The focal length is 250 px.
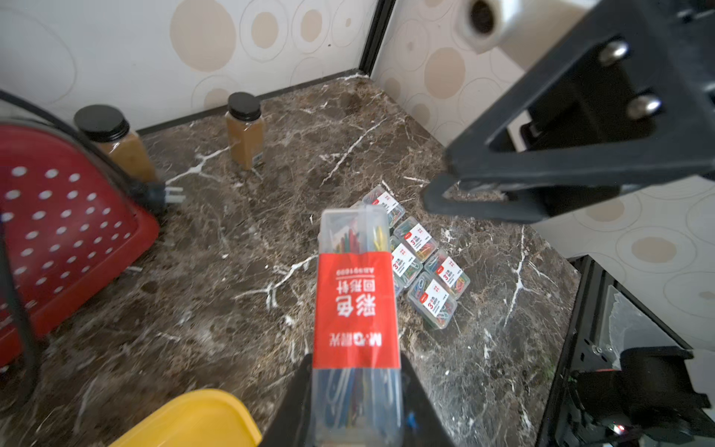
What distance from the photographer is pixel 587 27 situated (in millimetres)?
93

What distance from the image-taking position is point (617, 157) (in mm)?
87

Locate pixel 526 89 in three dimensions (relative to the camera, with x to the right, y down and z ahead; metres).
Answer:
(0.069, -0.050, 0.100)

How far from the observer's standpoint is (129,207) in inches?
11.15

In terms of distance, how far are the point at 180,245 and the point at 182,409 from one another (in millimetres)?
187

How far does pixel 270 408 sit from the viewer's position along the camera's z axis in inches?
11.02

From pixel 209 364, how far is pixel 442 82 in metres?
0.70

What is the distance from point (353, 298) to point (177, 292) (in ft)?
1.05

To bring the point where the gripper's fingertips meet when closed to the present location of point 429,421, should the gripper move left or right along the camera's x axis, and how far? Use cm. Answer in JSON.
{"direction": "right", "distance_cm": 1.9}

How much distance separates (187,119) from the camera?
44.6cm

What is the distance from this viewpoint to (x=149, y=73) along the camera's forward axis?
0.39m

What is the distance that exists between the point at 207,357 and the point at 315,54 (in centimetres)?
60.7

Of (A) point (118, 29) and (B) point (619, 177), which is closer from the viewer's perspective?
(B) point (619, 177)

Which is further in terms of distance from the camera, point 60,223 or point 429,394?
point 429,394

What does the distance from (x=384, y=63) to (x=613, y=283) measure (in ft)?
2.47

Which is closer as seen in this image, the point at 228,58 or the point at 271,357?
the point at 271,357

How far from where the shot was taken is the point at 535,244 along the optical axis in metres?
0.55

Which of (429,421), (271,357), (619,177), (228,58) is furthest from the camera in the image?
(228,58)

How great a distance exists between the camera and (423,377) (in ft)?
1.13

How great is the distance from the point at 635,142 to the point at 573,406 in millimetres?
472

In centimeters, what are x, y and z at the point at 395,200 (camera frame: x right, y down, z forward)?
(7.5, -3.8, 45.5)

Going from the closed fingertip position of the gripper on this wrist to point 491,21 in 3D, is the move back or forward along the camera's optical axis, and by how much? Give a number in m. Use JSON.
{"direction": "forward", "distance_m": 0.058}

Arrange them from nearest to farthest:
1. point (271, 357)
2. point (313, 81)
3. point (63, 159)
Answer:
point (63, 159), point (271, 357), point (313, 81)

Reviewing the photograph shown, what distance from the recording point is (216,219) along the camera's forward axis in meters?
0.37

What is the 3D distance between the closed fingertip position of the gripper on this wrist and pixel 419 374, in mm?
302

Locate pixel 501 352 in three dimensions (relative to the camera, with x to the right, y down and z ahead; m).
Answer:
(0.235, 0.192, 0.399)

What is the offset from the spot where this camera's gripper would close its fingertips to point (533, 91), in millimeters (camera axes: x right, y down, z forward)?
(70, -99, 3)
